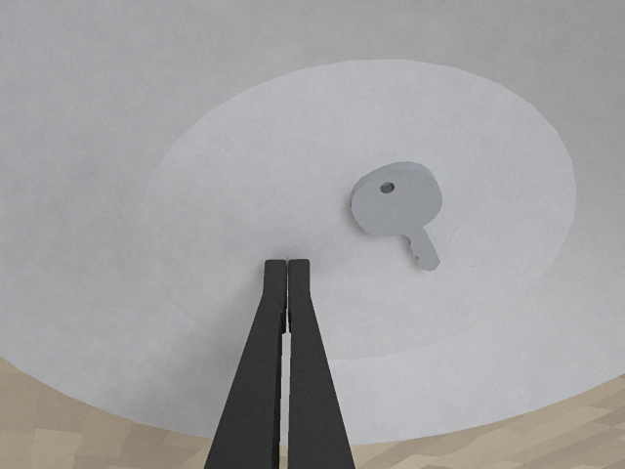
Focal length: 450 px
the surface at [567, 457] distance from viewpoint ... 33 centimetres
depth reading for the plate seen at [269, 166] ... 12 centimetres
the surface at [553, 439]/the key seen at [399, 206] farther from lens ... the surface at [553, 439]
